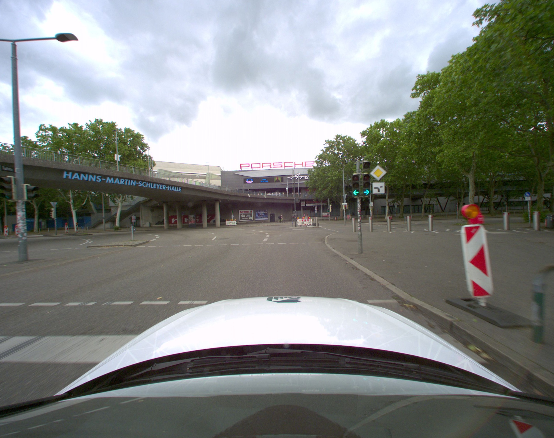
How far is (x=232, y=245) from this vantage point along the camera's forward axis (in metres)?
11.8

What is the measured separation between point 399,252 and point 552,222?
17.5 metres

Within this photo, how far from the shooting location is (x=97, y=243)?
14664 millimetres

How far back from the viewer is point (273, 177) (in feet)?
210

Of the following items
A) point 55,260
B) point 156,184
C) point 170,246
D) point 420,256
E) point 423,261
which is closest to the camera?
point 423,261

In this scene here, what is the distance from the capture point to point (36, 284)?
5.10m

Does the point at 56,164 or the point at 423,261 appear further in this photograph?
the point at 56,164

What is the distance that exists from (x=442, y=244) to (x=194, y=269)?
10.1m

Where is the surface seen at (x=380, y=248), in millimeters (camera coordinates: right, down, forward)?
(4343, 1313, 9051)

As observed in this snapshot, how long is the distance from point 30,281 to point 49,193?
211ft

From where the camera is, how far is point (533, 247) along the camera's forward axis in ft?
25.1

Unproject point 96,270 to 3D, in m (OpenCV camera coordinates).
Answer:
(-5.81, 1.62, 6.52)

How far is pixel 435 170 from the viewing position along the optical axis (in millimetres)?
25978

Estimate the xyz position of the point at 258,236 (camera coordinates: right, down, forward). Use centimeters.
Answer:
(-190, 151, 1737)

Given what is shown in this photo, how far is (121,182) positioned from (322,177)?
3481 cm

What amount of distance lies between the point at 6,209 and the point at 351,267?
65804 millimetres

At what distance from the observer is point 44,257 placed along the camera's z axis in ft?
29.3

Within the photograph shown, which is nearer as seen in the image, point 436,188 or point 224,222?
point 224,222

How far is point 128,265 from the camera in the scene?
716 centimetres

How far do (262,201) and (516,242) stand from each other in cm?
4226

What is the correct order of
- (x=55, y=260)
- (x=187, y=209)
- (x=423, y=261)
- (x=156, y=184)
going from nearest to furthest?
(x=423, y=261) < (x=55, y=260) < (x=156, y=184) < (x=187, y=209)

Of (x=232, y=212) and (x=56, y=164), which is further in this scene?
(x=232, y=212)

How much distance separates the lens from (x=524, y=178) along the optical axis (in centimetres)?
4853
